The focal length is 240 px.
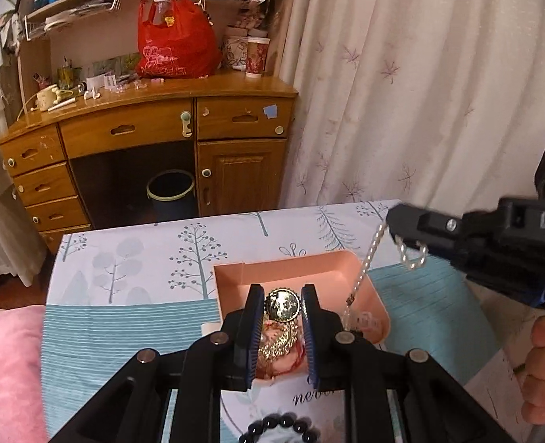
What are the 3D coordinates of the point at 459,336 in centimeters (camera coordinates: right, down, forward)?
(30.0, 18.6, 27.3)

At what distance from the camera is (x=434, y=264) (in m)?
0.380

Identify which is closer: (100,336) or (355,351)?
(355,351)

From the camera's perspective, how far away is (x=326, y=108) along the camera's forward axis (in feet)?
2.219

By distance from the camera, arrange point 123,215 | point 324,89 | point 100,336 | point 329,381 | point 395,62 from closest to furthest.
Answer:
1. point 329,381
2. point 100,336
3. point 395,62
4. point 324,89
5. point 123,215

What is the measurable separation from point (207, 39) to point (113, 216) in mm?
933

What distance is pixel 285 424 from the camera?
182mm

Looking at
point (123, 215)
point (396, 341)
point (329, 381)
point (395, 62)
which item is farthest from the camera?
point (123, 215)

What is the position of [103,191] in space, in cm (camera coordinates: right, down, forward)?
(-79.2, -14.1, 93.6)

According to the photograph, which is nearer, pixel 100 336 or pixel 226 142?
pixel 100 336

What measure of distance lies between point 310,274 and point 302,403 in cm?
17.1

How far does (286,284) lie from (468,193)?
37.1 centimetres

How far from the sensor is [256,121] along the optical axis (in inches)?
33.01

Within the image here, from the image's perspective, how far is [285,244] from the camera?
14.38 inches

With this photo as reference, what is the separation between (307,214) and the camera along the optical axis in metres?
0.422

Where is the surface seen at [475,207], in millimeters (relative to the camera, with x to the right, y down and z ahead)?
(369, -27, 329)

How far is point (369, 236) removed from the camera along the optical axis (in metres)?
0.407

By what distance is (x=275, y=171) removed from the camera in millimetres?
1009

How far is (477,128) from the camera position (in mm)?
306

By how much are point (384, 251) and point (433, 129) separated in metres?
0.288

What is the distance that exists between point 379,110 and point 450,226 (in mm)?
522

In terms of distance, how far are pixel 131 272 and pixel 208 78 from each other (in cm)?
86.1
